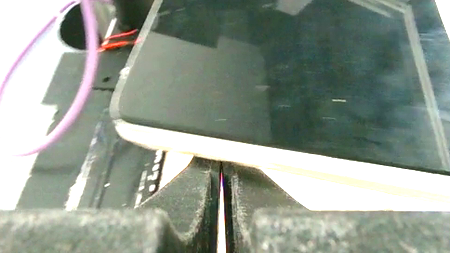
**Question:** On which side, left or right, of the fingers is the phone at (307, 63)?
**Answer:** Right

